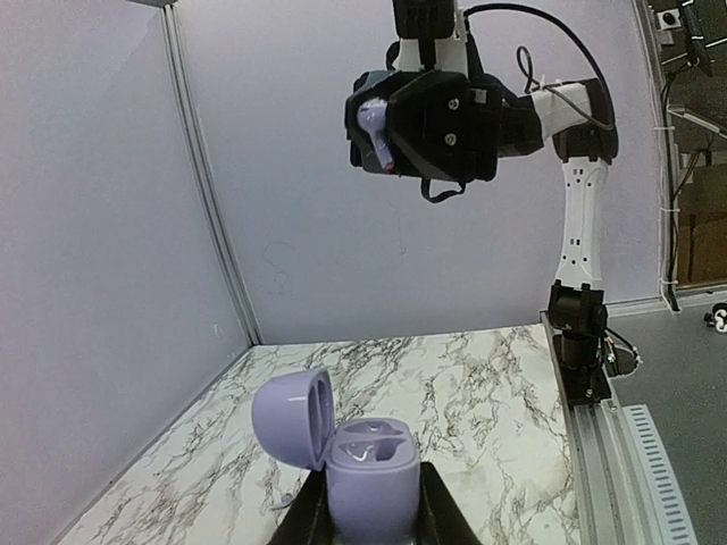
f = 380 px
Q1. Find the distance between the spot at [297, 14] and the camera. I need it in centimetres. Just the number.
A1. 67.8

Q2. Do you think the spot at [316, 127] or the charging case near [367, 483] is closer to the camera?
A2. charging case near [367, 483]

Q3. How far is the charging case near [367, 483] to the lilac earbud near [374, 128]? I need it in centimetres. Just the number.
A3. 14.5

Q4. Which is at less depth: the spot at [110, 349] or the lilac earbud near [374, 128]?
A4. lilac earbud near [374, 128]

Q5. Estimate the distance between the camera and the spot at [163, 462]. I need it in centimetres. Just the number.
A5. 55.4

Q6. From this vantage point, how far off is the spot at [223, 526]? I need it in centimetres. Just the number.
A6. 41.0

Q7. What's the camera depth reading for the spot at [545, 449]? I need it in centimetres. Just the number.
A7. 42.4

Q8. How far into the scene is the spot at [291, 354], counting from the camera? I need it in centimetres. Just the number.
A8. 86.6

